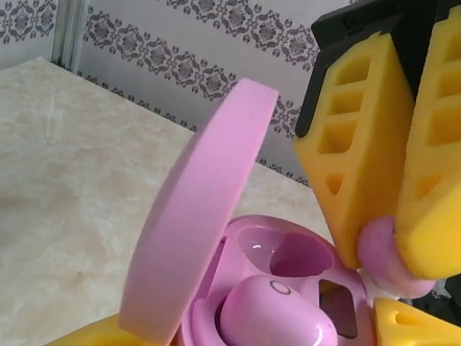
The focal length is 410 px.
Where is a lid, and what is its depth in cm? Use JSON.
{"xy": [197, 197], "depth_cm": 5.8}
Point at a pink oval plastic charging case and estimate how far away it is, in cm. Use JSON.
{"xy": [193, 254], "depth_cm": 6.0}
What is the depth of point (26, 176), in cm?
50.0
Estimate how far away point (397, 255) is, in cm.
8.9
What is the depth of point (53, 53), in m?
0.790
